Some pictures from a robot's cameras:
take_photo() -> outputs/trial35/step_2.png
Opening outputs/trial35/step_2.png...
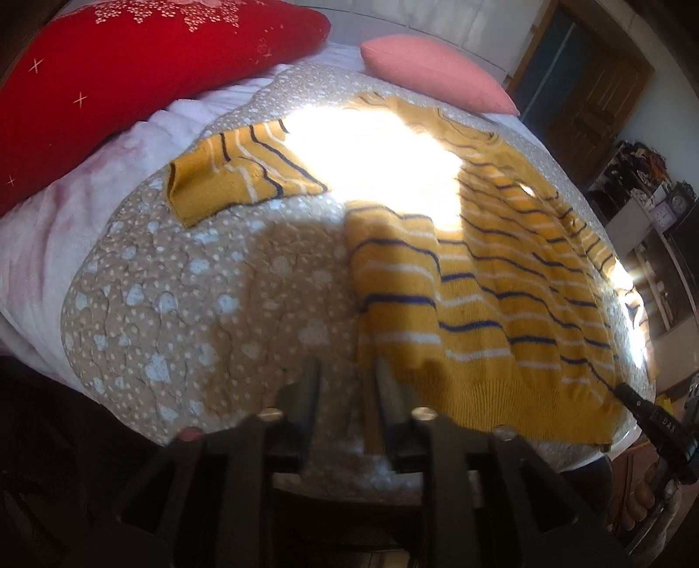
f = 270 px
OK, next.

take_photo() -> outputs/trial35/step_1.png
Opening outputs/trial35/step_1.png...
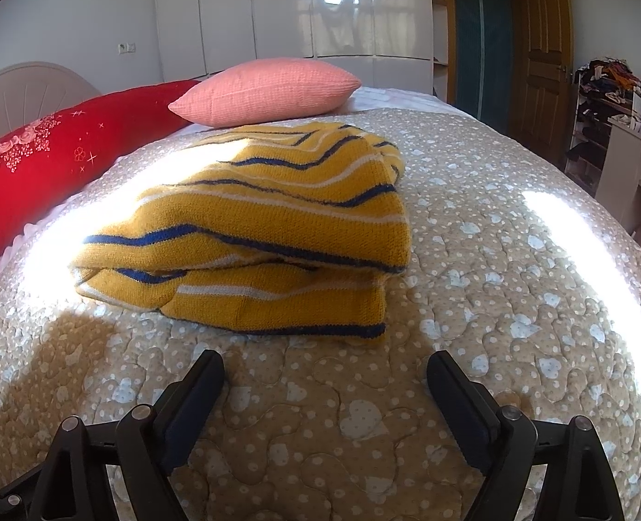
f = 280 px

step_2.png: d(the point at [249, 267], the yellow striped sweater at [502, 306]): 19 cm
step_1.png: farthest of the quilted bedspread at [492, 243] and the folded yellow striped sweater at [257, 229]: the quilted bedspread
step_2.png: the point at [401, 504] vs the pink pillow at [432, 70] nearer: the point at [401, 504]
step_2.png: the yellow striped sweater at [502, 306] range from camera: 19 cm
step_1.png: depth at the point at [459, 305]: 13 cm
